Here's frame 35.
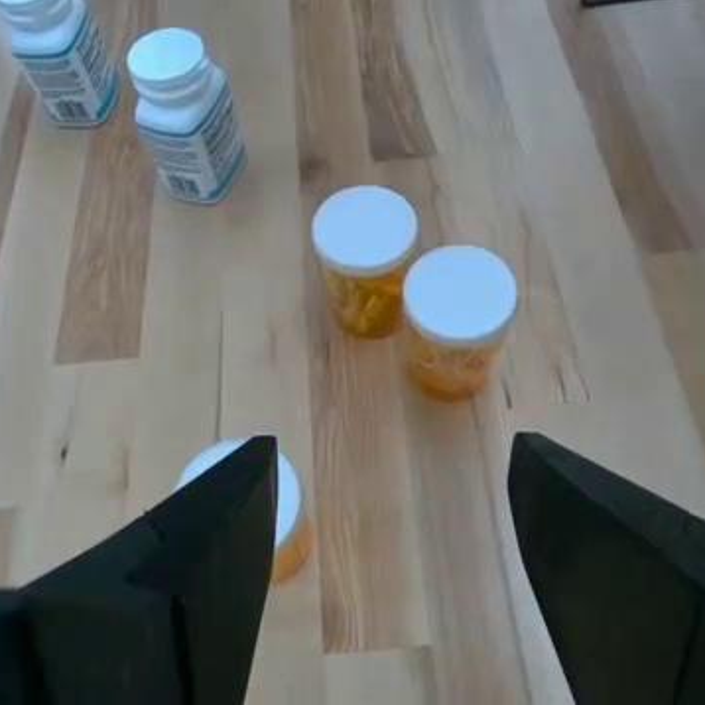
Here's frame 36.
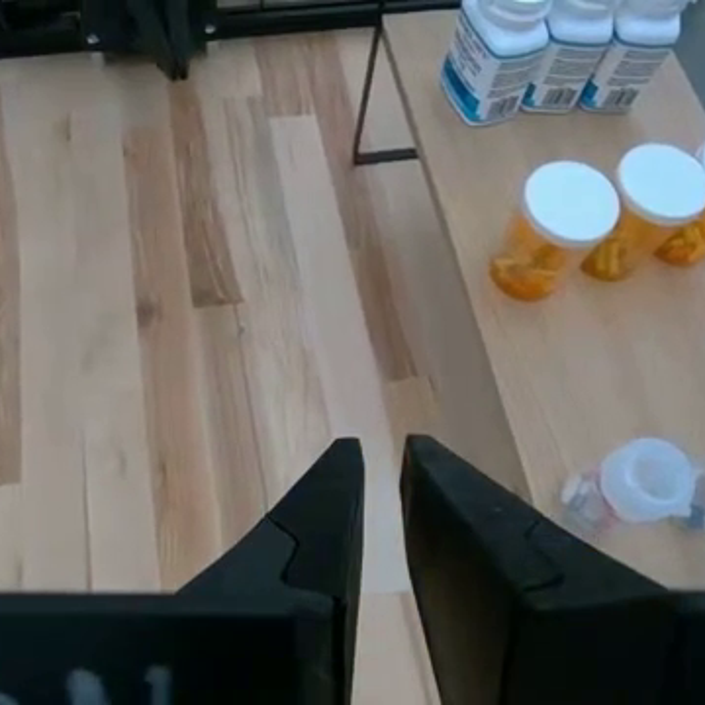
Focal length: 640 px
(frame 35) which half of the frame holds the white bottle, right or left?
Left

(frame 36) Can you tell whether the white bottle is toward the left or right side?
Right

